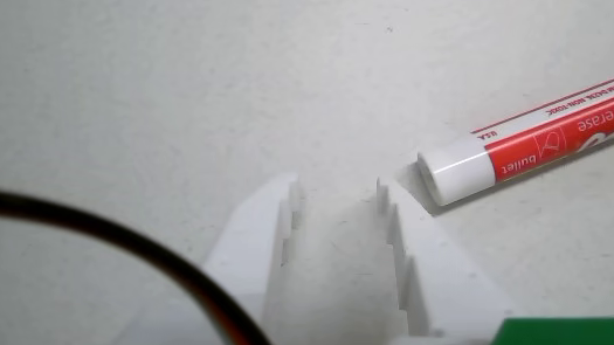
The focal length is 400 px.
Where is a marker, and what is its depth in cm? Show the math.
Location: (578, 132)
Edge pixels: (571, 95), (591, 146)
Size in the image = sqrt((591 - 571)^2 + (146 - 95)^2) = 55 px
Physical size: about 1.7 cm
Depth = focal length * physical size / size in the image = 400 * 1.7 / 55 = 12.4 cm
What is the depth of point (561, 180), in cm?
13.5
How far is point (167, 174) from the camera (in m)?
0.135
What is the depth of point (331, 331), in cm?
12.9
